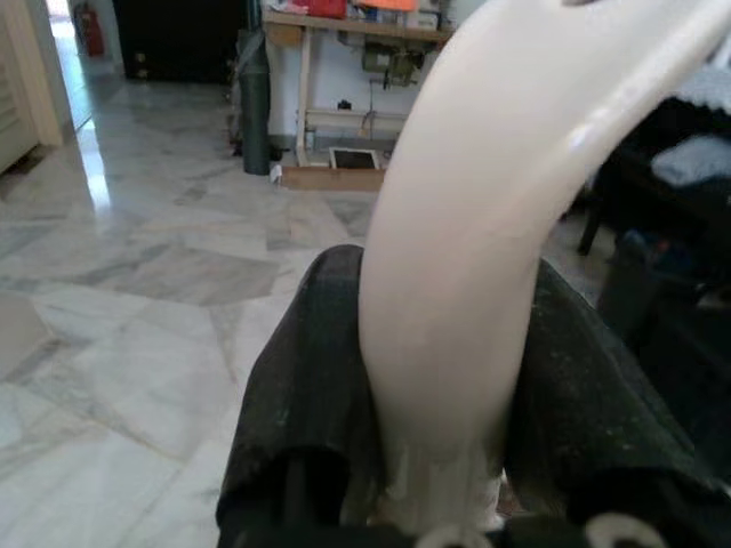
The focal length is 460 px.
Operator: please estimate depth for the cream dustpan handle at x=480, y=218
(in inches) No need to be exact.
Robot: About 3 in from the camera.
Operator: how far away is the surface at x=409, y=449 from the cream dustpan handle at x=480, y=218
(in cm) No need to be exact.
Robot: My estimate is 4 cm.
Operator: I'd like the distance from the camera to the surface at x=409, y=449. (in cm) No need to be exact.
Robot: Somewhere near 7 cm.
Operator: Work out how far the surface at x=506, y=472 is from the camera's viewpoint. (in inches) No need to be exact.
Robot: The camera is 3 in from the surface at x=506, y=472.
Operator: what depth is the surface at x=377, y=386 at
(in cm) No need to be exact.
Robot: Approximately 6 cm.
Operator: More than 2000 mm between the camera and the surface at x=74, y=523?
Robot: Nope
